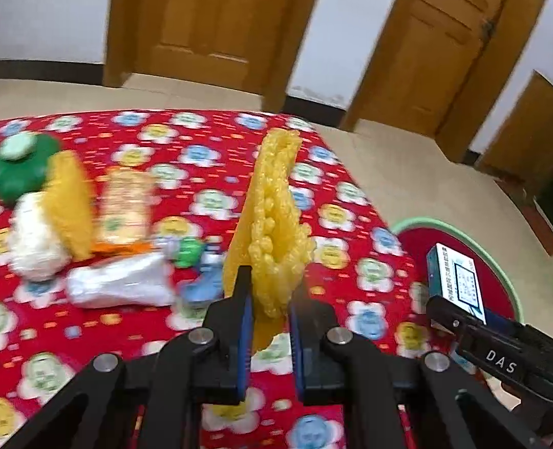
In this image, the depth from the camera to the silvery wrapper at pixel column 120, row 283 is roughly 18.4cm.
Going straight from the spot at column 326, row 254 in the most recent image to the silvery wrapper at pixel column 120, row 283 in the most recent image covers 17.9cm.
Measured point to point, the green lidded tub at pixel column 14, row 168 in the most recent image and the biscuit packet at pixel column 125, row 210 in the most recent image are 12.9cm apart.
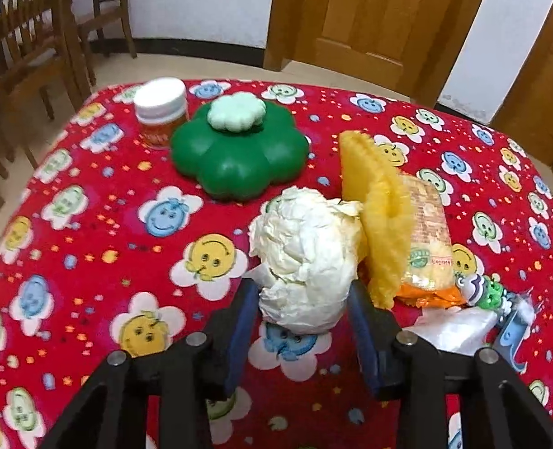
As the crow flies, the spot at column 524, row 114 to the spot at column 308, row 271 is 201.4cm.
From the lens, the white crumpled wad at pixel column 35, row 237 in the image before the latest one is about 16.8cm away.
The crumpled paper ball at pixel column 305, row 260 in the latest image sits 10.7cm from the camera.
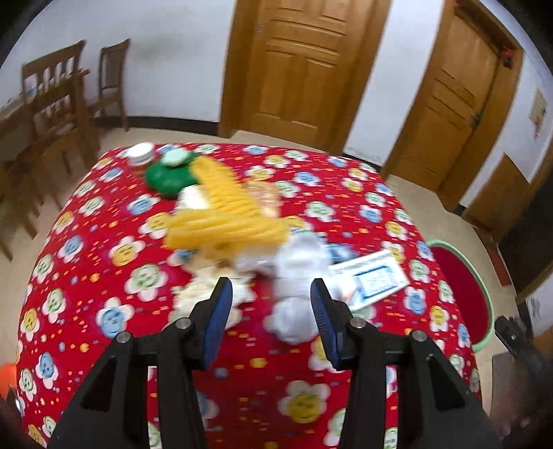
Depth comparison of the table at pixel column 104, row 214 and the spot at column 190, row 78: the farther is the spot at column 190, row 78.
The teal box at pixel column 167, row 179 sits 24.1cm from the camera.
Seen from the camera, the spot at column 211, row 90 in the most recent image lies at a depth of 129.3cm.
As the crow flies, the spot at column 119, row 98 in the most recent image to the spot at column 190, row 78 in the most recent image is 72.8cm.
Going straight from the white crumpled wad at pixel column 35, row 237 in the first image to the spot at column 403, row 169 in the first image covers 173.2cm.
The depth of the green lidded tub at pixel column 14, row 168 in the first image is 21.4cm.
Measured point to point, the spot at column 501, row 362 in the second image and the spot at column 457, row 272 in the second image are 11.2cm apart.
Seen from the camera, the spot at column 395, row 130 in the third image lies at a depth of 126.0cm.
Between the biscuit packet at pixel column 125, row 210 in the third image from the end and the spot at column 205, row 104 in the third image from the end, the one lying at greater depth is the spot at column 205, row 104 in the third image from the end.
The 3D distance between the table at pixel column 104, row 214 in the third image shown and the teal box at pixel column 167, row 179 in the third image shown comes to 9.9cm.
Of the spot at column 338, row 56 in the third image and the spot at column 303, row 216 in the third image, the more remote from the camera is the spot at column 338, row 56 in the third image.
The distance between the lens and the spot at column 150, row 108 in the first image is 136.3cm.
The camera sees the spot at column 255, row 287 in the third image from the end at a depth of 10.9cm.
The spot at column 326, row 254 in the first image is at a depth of 28.6cm.
